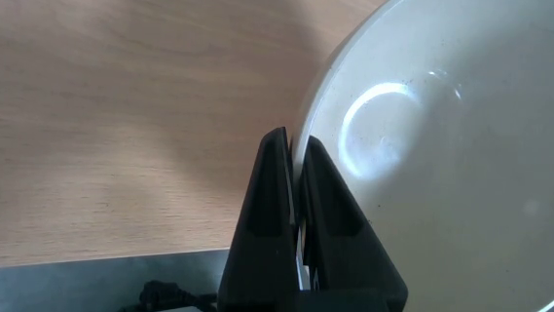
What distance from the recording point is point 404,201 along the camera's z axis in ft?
0.570

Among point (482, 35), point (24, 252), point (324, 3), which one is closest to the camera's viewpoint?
point (24, 252)

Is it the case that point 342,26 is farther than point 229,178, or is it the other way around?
point 342,26

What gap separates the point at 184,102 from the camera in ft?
0.489

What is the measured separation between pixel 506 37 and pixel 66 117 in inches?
7.59

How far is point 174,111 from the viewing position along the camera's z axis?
0.146 metres

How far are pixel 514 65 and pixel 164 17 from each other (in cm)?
17.0

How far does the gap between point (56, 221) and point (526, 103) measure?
0.216m

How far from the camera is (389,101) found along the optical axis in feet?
0.538

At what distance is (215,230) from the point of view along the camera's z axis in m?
0.150

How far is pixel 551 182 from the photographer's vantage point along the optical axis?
157 millimetres

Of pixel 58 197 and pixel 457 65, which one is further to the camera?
pixel 457 65

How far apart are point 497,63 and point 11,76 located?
0.210 meters

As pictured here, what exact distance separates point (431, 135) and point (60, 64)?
17.9cm

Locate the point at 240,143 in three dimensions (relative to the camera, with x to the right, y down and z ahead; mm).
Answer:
(-19, -6, 162)

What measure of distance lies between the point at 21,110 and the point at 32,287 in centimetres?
80.3

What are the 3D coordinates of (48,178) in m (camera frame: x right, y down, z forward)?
(-0.085, 0.009, 0.115)

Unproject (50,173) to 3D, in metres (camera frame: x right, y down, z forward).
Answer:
(-0.085, 0.006, 0.115)

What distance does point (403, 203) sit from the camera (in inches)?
6.82

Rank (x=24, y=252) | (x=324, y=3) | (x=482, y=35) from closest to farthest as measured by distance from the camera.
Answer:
1. (x=24, y=252)
2. (x=482, y=35)
3. (x=324, y=3)

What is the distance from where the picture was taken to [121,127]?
0.132 m

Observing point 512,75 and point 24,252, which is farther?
point 512,75

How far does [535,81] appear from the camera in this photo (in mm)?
154
